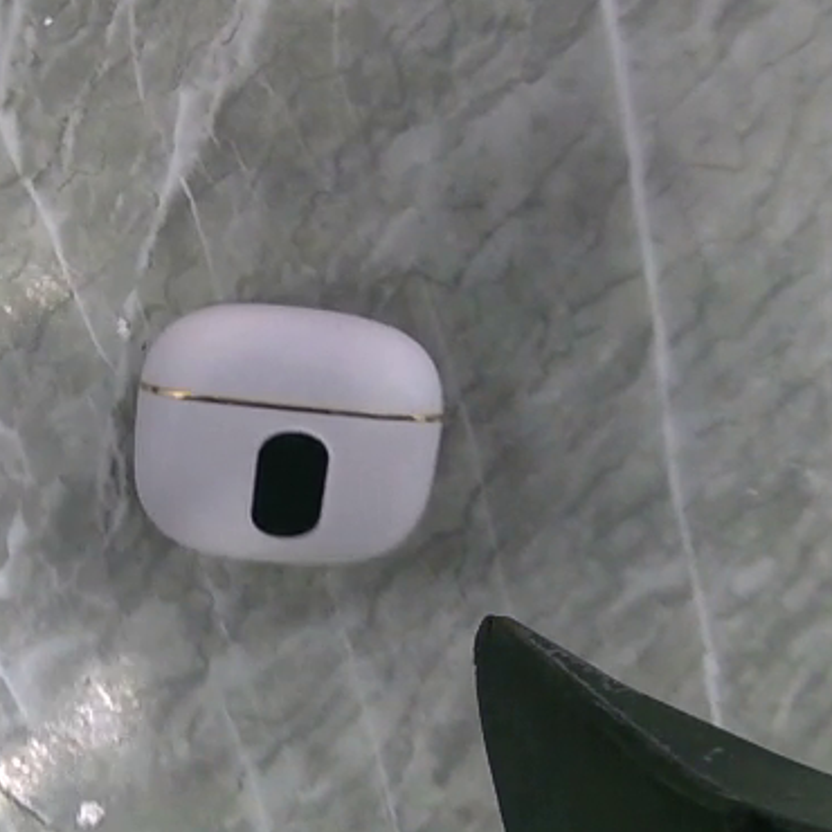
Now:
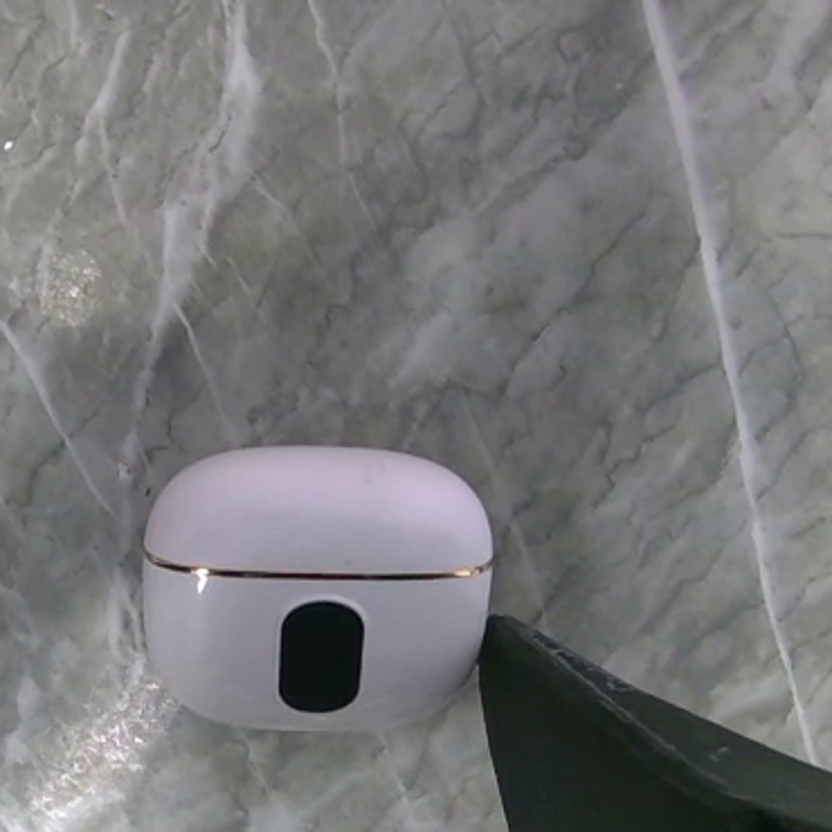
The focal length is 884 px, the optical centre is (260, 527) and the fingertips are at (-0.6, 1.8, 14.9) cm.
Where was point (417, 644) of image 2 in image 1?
[372, 485]
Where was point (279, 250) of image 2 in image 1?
[275, 138]
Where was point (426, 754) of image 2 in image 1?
[372, 616]
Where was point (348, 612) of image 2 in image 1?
[316, 444]
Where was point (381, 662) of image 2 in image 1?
[341, 495]
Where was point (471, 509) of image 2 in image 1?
[426, 369]
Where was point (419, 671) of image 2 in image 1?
[373, 510]
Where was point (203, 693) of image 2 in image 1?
[180, 518]
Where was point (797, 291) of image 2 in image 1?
[707, 215]
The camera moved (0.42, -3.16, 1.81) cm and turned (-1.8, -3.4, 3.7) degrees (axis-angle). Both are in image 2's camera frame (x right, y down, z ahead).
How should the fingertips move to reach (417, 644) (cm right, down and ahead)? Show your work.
Same point in image 1: (372, 485)
Lens distortion: small
With the camera's turn undone = (372, 485) rotated by (1.8, 3.4, -3.7) degrees = (422, 448)
Disparity in y = 448 - 644 = -196 px
Pixels from centre = 448 - 527 = -79 px
Depth = (focal length × move down - pixels from centre × move ahead) / disparity = (884 × (-3.16) - (-79) × 1.81) / (-196) = (-2793.44 - (-142.99)) / (-196) = -2650.45 / (-196) = 13.5 cm
Right of the camera = (x - centre x) × depth / focal length = (417 - 260) × 13.5 / 884 = 2.4 cm
Down from the camera = (y - centre y) × depth / focal length = (644 - 527) × 13.5 / 884 = 1.8 cm
From the fingertips = (right, down, depth) - fingertips = (2.4, 1.8, 13.5) - (-0.6, 1.8, 14.9) = (3.0, 0.0, -1.4) cm
Between the fingers? maybe
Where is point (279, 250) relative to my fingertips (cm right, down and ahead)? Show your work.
Same point in image 1: (275, 138)
Lens distortion: small
With the camera's turn undone = (275, 138) rotated by (1.8, 3.4, -3.7) degrees = (302, 102)
Disparity in y = 102 - 250 = -148 px
Pixels from centre = 102 - 527 = -425 px
Depth = (focal length × move down - pixels from centre × move ahead) / disparity = (884 × (-3.16) - (-425) × 1.81) / (-148) = (-2793.44 - (-769.25)) / (-148) = -2024.19 / (-148) = 13.7 cm
Right of the camera = (x - centre x) × depth / focal length = (279 - 260) × 13.7 / 884 = 0.3 cm
Down from the camera = (y - centre y) × depth / focal length = (250 - 527) × 13.7 / 884 = -4.3 cm
From the fingertips = (right, down, depth) - fingertips = (0.3, -4.3, 13.7) - (-0.6, 1.8, 14.9) = (0.9, -6.1, -1.2) cm
Between the fingers? no
